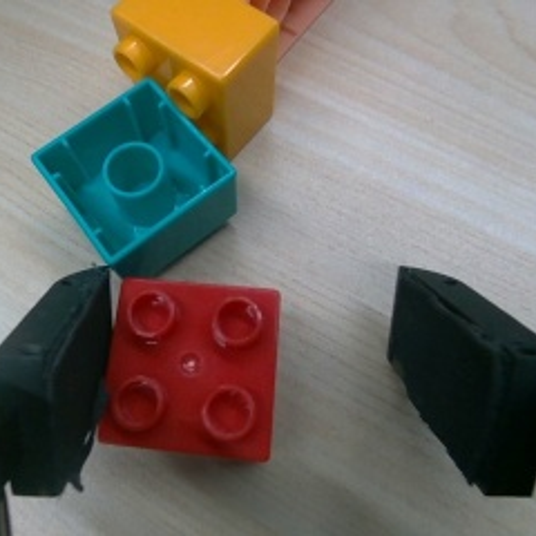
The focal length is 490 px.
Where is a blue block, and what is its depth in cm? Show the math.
Location: (137, 173)
Opposite edges: (95, 114), (193, 247)
Apparent size = sqrt((193 - 95)^2 + (247 - 114)^2) = 165 px
Real size: about 3.6 cm
Depth = focal length * real size / apparent size = 490 * 3.6 / 165 = 10.7 cm
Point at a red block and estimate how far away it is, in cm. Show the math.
Location: (193, 351)
Opposite edges: (183, 451), (201, 284)
Apparent size = sqrt((201 - 183)^2 + (451 - 284)^2) = 168 px
Real size: about 3.0 cm
Depth = focal length * real size / apparent size = 490 * 3.0 / 168 = 8.8 cm
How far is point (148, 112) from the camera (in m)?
0.110
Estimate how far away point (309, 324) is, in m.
0.111
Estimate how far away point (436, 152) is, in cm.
12.3
